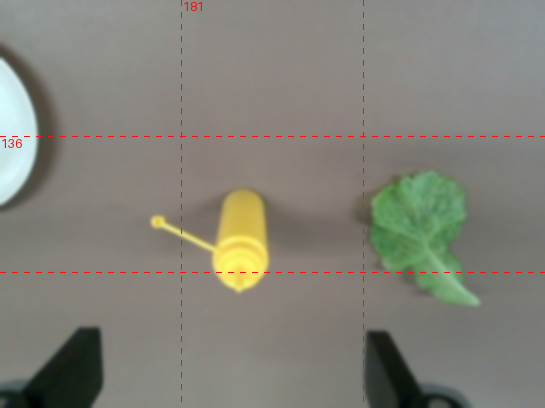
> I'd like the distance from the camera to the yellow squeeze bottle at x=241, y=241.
38.1 cm
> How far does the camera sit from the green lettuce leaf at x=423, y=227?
50.5 cm
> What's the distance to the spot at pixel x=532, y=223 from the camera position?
53.4 cm
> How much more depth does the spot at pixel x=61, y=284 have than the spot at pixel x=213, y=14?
9.3 cm
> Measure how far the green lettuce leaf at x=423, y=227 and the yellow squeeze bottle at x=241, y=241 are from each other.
23.0 cm
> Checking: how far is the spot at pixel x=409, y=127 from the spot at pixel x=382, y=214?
10.0 cm
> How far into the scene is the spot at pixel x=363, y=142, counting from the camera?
49.5 cm
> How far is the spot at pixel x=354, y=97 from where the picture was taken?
47.8 cm
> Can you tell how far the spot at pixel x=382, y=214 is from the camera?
49.7 cm
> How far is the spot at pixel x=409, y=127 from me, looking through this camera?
49.1 cm
